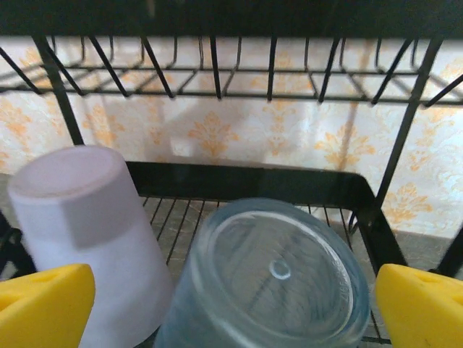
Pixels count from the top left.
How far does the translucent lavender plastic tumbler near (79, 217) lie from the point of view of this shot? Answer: 14.4cm.
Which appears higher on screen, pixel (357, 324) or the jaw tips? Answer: The jaw tips.
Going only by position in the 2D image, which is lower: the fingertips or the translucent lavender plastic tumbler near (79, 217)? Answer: The fingertips.
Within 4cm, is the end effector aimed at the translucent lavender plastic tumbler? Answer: Nope.
